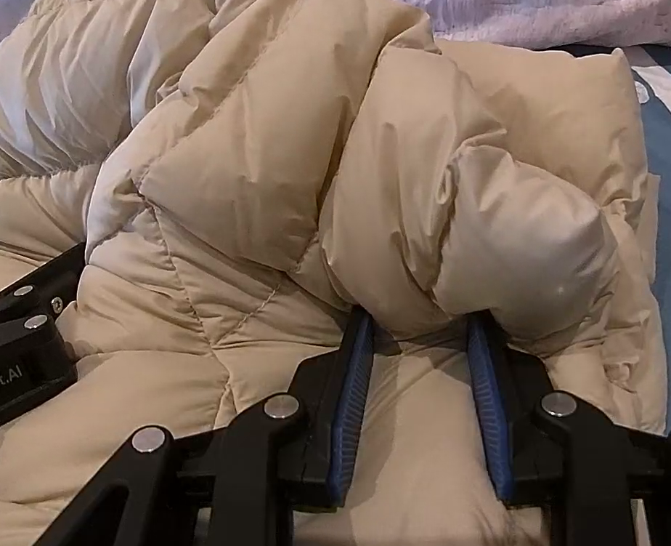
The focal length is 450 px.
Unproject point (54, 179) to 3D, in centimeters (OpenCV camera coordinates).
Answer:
(-11.0, -3.0, 14.4)

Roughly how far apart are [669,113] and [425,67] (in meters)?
0.199

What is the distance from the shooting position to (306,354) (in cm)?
11.4

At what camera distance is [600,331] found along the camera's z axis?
0.309 ft

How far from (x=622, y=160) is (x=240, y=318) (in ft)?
0.359

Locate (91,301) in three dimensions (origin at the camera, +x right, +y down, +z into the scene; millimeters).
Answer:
(-71, 10, 115)

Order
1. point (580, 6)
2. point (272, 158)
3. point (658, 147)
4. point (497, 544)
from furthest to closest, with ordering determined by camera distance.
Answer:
point (580, 6), point (658, 147), point (272, 158), point (497, 544)

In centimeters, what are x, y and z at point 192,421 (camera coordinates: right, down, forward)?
(-3.6, 3.6, 10.2)

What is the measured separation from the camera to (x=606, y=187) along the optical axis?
0.099 m

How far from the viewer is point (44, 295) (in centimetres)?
12.0

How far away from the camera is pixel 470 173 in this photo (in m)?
0.081

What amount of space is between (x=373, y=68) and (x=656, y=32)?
0.258 m

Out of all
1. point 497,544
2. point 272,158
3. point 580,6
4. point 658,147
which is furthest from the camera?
point 580,6

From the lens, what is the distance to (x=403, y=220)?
9.3cm

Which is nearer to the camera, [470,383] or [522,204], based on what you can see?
[522,204]

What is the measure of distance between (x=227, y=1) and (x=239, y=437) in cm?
11.1

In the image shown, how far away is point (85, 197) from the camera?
144 millimetres

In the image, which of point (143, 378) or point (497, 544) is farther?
point (143, 378)

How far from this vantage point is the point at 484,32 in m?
0.243

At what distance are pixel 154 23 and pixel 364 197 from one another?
8.8cm

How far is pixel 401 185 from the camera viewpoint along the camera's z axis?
0.091 metres

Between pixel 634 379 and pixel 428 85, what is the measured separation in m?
0.090
